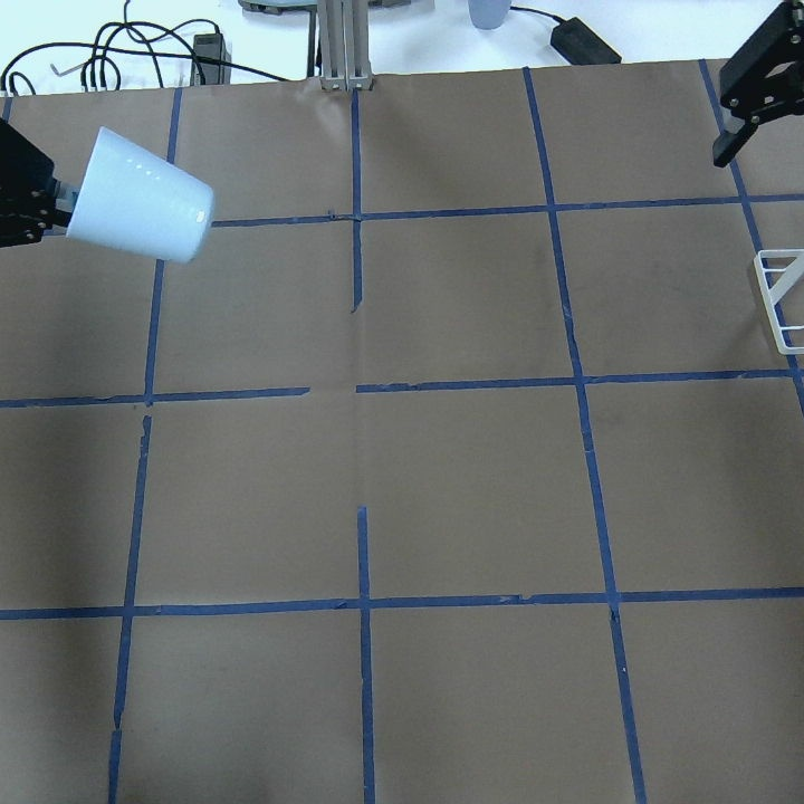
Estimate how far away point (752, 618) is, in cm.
76.3
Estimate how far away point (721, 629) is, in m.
0.756
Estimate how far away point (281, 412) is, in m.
0.875
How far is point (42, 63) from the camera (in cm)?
123.2
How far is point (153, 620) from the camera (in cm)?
79.0
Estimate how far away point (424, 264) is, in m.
0.947
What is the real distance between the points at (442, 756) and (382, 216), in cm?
62.0
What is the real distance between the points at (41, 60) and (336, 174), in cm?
57.3
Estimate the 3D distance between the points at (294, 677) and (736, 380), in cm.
57.4
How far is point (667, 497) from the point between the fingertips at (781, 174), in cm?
38.8
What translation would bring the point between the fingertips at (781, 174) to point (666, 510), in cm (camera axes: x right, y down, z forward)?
4.2, 26.4, 28.7
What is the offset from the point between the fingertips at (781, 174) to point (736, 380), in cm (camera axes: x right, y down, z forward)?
14.4, 12.7, 34.5
